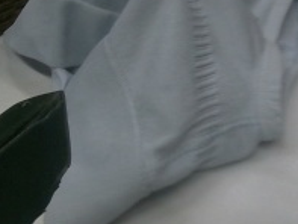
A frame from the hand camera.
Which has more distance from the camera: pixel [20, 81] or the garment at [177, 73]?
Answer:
pixel [20, 81]
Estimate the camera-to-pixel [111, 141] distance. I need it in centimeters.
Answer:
about 19.5 centimeters
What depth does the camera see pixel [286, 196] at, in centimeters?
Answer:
about 18.6 centimeters
